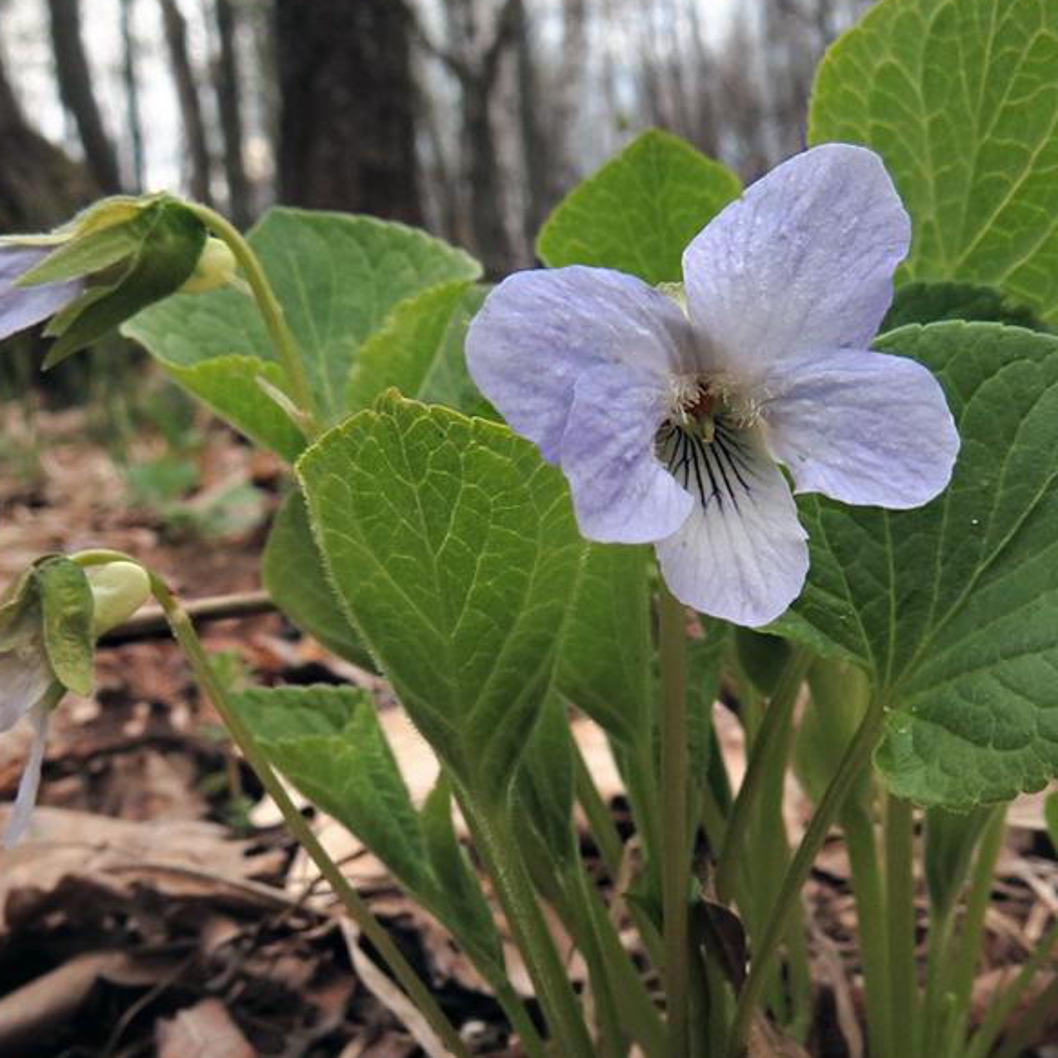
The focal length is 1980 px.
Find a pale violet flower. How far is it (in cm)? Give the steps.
Pixel: (731, 382)
Endpoints: (555, 464), (906, 253)
Size in pixels = √((906 - 555)² + (464 - 253)²) = 410 px
Physical size ≈ 1.9 cm
Distance from the camera = focal length · physical size / size in pixels = 1980 · 1.9 / 410 = 9.2 cm
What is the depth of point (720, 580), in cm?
9.2
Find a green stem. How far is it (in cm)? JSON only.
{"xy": [351, 893], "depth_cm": 11.5}
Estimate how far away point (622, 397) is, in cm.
9.2
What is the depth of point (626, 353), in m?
0.093
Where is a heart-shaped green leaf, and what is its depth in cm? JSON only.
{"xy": [1018, 566], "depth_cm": 10.5}
